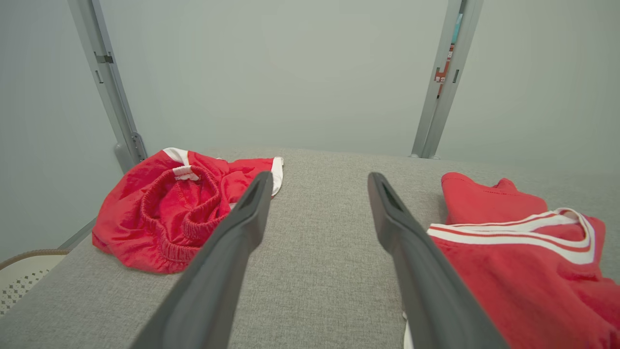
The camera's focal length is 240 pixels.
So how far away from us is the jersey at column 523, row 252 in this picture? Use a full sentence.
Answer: The range from the camera to the jersey at column 523, row 252 is 146 millimetres.
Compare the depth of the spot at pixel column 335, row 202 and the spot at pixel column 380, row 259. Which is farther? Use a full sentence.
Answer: In this photo, of the spot at pixel column 335, row 202 and the spot at pixel column 380, row 259, the more distant one is the spot at pixel column 335, row 202.
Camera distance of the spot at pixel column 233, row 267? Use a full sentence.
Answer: The depth of the spot at pixel column 233, row 267 is 69 millimetres.
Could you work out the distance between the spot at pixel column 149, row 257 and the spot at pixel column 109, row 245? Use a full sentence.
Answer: The actual distance between the spot at pixel column 149, row 257 and the spot at pixel column 109, row 245 is close to 42 millimetres.
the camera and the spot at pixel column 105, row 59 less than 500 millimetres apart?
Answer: Nope
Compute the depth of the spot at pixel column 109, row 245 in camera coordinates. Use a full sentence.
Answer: From the viewpoint of this photo, the spot at pixel column 109, row 245 is 220 millimetres away.
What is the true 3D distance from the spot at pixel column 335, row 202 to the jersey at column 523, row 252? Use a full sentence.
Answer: From the spot at pixel column 335, row 202 to the jersey at column 523, row 252 it is 192 millimetres.
